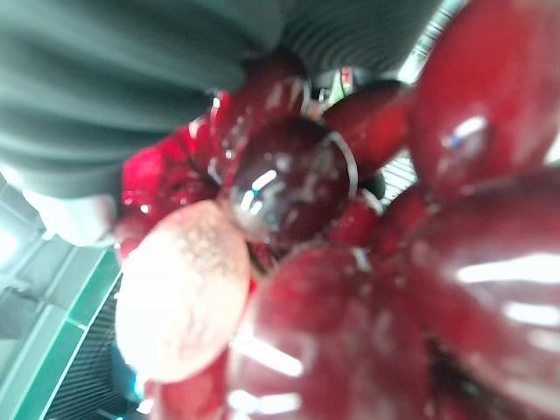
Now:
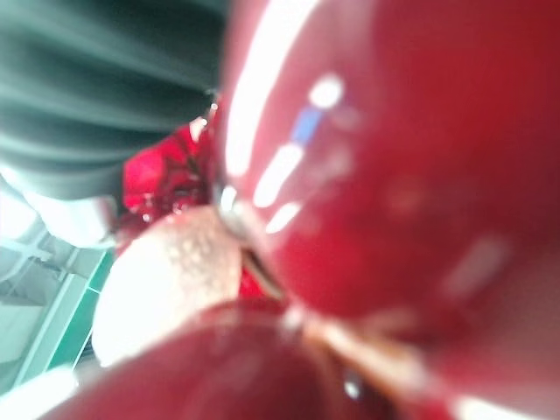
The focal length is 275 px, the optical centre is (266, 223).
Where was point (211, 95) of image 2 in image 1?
on the gripper
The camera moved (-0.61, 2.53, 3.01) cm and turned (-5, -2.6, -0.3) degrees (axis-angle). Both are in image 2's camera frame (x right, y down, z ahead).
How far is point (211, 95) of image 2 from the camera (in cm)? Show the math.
In image 1: it moves with the camera, so can't triangulate
Depth ≈ 6.7 cm
